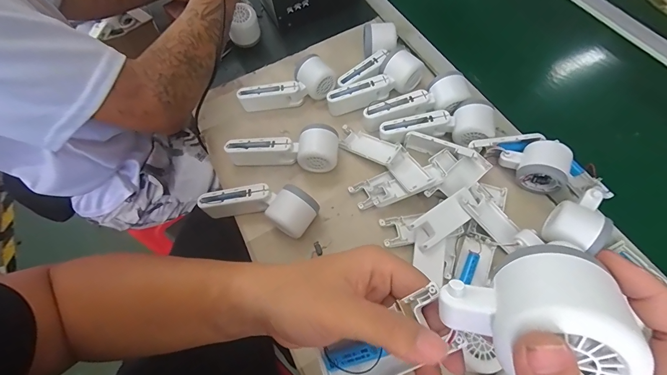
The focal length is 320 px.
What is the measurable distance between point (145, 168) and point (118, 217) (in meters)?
0.129

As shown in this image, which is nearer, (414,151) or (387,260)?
(387,260)

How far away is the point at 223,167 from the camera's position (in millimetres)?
511

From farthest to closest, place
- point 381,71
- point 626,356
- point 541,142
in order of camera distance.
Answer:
1. point 381,71
2. point 541,142
3. point 626,356

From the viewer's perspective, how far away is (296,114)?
21.52 inches

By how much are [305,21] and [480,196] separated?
485 millimetres

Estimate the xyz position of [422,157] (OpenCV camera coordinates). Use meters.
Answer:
(0.136, -0.046, 0.490)

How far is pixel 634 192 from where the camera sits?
61.7 centimetres

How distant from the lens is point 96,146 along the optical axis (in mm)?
552

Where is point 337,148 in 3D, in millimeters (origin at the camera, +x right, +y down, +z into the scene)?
(5, -58, 477)

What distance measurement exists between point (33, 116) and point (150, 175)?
10.79 inches

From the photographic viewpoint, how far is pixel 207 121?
55.7 cm

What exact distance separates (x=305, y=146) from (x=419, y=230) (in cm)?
19.5

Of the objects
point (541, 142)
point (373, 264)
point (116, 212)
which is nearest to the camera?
point (373, 264)

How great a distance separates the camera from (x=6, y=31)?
0.331m

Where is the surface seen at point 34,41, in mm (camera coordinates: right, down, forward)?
(-323, -158, 346)

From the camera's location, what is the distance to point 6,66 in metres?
0.341

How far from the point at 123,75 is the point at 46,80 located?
77 mm

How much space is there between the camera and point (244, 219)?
0.469 m

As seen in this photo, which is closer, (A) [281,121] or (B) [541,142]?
(B) [541,142]

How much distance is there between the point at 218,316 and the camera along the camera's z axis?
0.240 m

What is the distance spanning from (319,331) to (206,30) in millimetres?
459
